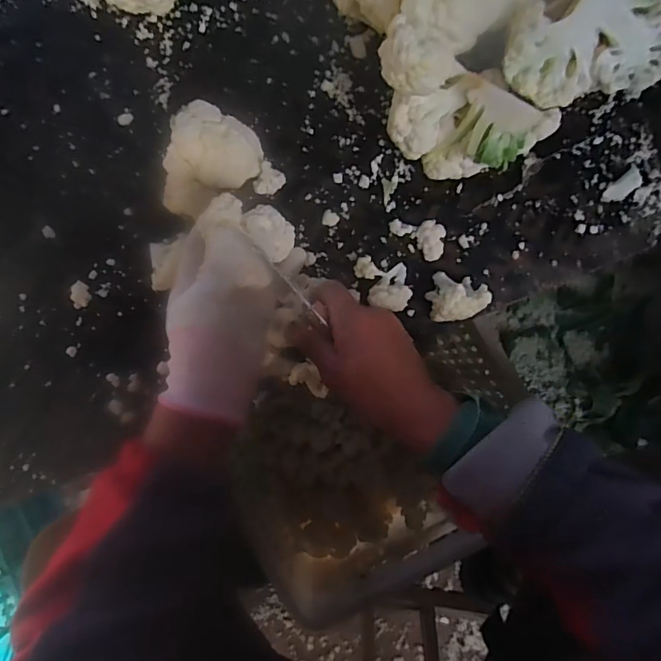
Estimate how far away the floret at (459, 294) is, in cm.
39.8
